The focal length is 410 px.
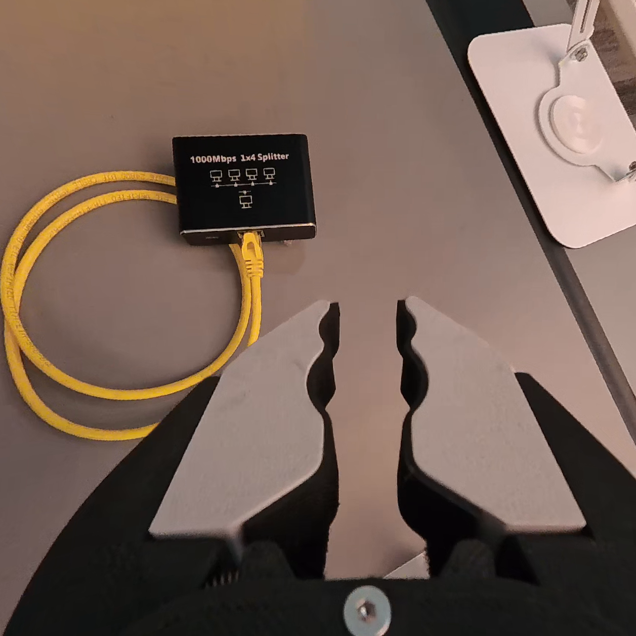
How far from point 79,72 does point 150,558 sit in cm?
34.6

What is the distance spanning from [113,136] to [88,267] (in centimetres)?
9.4

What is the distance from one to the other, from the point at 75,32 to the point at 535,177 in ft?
1.233

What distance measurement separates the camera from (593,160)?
1.215 ft

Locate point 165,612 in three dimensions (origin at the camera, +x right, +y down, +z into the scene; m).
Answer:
(-0.018, 0.037, 0.052)

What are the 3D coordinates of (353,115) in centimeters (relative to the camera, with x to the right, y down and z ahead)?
(3.3, -16.7, 34.2)

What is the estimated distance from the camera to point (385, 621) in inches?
1.91

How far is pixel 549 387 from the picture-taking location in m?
0.317

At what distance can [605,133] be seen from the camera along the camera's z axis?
382mm

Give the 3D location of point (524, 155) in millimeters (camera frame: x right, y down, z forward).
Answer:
(196, -152, 361)

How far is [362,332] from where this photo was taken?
0.989 feet

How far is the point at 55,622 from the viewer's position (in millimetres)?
57

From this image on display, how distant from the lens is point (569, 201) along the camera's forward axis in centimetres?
35.9

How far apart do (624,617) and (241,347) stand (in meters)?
0.255

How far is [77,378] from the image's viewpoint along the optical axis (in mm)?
266

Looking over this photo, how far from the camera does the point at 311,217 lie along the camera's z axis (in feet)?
0.875
